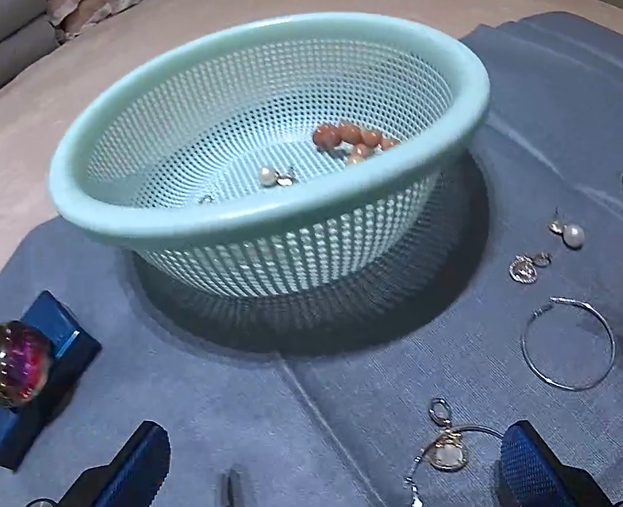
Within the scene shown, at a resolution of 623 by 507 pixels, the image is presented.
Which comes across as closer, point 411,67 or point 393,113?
point 411,67

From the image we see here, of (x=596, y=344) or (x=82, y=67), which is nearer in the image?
(x=596, y=344)

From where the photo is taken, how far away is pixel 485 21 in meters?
0.385

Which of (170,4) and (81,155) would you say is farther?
(170,4)

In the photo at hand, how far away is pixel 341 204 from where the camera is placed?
113 millimetres

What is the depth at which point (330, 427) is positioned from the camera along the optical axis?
0.479 feet

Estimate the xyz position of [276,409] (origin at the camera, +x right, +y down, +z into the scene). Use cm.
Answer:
(-1.4, 6.1, 15.5)

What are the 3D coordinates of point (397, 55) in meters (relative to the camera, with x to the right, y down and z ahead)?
(0.048, -0.118, 0.221)

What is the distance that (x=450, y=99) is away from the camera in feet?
0.575

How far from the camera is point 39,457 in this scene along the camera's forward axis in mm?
155

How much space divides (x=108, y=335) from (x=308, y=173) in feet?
0.467

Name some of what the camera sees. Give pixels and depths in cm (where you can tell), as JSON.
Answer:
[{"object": "iridescent ball", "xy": [13, 366], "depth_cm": 15.0}, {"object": "ring", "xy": [446, 456]}, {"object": "small pendant", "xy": [526, 268], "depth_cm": 17.8}, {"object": "mint mesh basket", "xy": [147, 221]}, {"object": "orange bead bracelet", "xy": [355, 140]}, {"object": "blue cloth", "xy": [268, 477], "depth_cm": 13.7}]

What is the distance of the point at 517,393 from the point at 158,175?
0.229m

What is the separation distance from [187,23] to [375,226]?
1.994 ft

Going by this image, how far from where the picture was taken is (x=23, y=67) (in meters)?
0.867

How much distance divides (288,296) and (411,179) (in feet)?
0.298

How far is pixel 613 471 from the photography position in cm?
10.9

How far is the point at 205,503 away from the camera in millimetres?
133
